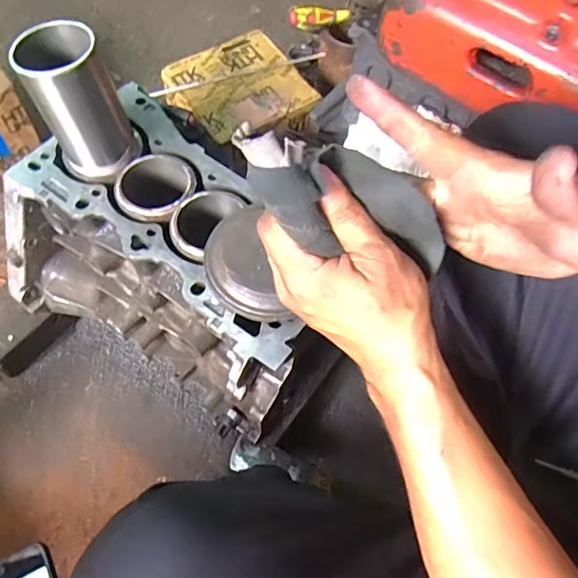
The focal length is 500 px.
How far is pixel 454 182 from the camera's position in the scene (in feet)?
0.871

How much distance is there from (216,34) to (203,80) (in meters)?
0.408

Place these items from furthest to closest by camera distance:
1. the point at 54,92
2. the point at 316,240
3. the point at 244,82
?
the point at 244,82 → the point at 54,92 → the point at 316,240

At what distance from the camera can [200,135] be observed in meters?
0.628

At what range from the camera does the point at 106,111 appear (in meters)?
0.516

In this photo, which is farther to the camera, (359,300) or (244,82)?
(244,82)

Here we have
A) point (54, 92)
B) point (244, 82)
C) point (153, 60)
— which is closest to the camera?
point (54, 92)

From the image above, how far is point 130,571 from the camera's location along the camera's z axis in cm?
25.0

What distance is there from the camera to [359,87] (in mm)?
257

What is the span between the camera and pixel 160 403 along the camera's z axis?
71.6cm

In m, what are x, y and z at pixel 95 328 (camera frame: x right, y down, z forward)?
(-0.290, 0.059, 0.756)

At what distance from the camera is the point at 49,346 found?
750 millimetres

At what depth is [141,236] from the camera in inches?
20.60

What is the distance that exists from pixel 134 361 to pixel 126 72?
624 millimetres

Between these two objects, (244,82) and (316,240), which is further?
(244,82)

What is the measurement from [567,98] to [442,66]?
0.150 meters

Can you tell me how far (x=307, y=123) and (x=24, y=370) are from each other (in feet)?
1.838

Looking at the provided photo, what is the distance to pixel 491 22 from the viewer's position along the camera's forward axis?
0.563 metres

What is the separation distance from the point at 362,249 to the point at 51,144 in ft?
1.460

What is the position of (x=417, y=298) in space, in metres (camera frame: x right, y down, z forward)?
(0.073, 0.006, 0.284)

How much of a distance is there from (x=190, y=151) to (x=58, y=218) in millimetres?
167

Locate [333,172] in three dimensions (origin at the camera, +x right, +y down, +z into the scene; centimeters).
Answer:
(2.4, -6.3, 27.4)
